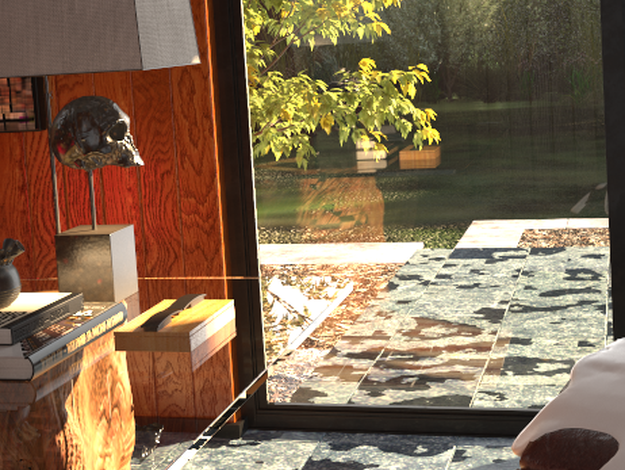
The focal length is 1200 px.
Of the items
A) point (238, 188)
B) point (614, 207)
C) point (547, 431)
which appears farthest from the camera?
point (238, 188)

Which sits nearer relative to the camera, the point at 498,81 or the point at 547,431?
the point at 547,431

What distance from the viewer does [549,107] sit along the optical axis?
10.5 feet

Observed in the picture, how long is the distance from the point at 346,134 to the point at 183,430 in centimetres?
186

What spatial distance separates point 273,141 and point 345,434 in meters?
0.86

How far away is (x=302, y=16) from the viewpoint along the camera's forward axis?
10.9 feet

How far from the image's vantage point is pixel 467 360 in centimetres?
338

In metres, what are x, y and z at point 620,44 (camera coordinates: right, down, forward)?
(0.80, -0.50, 3.12)

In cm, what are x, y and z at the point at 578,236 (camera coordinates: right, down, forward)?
(71, 0, 324)

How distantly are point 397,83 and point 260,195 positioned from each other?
512 millimetres

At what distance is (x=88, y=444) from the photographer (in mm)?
1550

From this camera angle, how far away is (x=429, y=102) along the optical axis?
328 cm

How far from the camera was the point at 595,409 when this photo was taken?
2019 mm

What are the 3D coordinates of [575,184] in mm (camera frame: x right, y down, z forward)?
(701, -135, 3221)

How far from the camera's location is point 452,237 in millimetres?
3328

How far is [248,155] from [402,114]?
461 mm

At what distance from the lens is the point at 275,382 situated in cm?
353

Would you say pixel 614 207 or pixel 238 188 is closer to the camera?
pixel 614 207

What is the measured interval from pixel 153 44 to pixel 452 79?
123cm

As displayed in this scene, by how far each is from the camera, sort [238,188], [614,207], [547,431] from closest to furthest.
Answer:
[547,431]
[614,207]
[238,188]

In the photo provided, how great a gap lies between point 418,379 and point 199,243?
728 mm

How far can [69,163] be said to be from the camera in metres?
2.35

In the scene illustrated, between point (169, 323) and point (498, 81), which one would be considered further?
point (498, 81)
